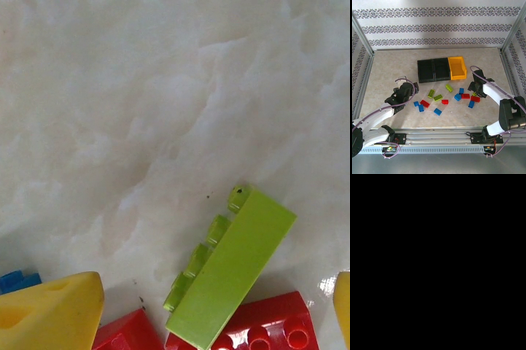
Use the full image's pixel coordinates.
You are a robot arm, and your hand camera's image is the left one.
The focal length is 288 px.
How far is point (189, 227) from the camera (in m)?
0.14
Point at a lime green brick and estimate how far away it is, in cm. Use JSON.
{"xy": [232, 270], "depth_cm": 10.7}
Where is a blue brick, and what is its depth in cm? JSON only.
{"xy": [9, 280], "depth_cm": 13.0}
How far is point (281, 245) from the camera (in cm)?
13.8
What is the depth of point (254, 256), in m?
0.11
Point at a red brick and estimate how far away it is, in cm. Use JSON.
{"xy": [276, 331], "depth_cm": 11.9}
